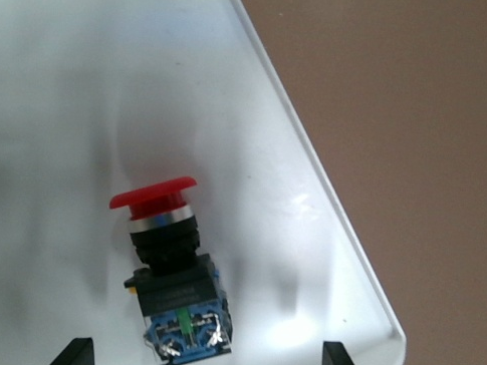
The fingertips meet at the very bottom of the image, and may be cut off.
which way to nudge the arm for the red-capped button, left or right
left
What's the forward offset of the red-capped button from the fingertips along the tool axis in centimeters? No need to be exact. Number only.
2
